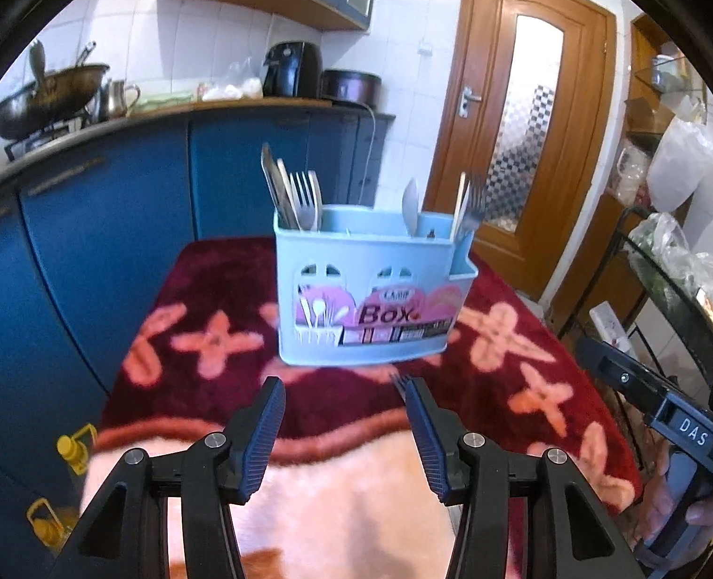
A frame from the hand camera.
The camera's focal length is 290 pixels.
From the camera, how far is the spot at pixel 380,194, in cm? Roughly 167.7cm from the viewpoint.
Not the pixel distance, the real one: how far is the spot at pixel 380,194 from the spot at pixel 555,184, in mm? Just about 1023mm.
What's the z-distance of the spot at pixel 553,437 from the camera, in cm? 22.3cm.
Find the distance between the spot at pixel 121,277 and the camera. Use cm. Depth: 45.2cm.
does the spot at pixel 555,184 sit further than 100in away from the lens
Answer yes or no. no
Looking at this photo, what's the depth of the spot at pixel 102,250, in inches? 15.4in or so.
